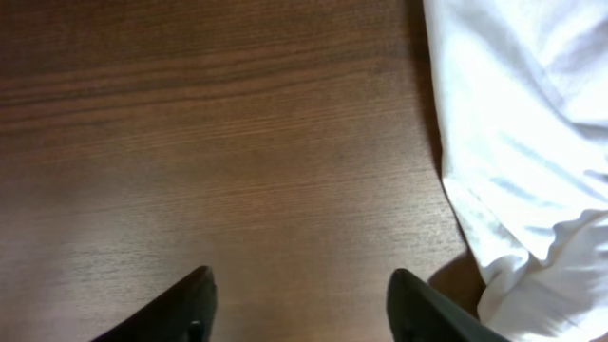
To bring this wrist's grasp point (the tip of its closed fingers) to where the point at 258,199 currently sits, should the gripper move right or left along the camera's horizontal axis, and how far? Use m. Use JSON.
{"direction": "left", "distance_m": 0.033}

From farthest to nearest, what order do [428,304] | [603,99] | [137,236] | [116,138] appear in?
[137,236]
[116,138]
[603,99]
[428,304]

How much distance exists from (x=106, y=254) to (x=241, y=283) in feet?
0.386

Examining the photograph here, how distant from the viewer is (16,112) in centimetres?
21.9

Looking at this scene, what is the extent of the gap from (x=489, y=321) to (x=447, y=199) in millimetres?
99

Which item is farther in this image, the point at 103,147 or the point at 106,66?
the point at 103,147

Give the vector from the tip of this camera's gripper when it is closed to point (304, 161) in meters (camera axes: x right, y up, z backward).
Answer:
(0.003, 0.041, -0.132)

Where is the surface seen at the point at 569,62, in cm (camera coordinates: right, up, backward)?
(15.4, 6.2, -17.5)

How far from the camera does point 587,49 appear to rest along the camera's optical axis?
171 millimetres

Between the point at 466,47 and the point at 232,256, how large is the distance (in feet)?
0.738

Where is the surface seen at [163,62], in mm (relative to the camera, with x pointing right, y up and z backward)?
(-91, 72, -203)

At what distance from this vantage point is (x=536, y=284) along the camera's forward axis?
22.4cm

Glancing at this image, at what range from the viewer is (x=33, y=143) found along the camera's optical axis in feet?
0.745

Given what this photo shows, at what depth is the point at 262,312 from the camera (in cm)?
28.1

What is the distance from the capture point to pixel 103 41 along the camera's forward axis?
20.0 centimetres

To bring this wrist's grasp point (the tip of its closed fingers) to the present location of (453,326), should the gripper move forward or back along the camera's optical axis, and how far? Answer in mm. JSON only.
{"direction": "back", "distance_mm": 36}

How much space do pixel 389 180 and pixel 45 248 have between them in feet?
0.962

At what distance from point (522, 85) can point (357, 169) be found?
11.3 cm

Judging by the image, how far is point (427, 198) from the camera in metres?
0.235

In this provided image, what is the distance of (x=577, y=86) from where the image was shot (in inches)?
7.11

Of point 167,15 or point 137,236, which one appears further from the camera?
point 137,236

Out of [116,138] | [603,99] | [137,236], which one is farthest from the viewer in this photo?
[137,236]

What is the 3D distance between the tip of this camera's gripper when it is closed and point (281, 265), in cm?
17.3

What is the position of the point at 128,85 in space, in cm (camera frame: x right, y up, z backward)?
(-11.8, 5.8, -21.0)

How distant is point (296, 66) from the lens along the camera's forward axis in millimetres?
202

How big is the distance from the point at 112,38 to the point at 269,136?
0.120 metres

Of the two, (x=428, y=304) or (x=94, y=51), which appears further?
(x=94, y=51)
